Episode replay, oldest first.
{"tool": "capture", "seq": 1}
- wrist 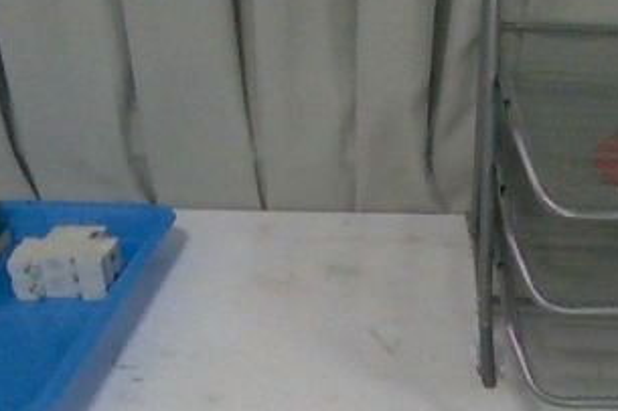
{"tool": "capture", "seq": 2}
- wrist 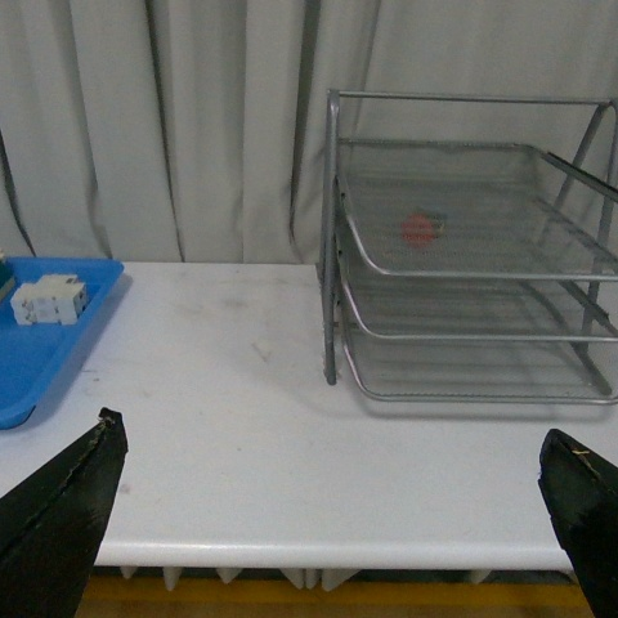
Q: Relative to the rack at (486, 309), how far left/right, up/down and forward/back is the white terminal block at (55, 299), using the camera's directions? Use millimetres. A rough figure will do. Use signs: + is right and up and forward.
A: -520, 11, -59
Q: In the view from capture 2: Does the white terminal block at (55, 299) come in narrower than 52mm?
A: no
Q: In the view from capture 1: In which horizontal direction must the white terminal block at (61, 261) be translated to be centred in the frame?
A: right
